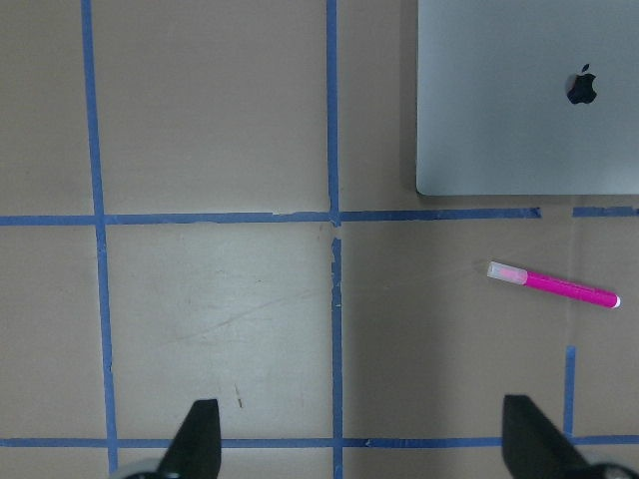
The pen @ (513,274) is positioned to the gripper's right.
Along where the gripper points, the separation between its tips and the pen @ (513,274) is 0.305 m.
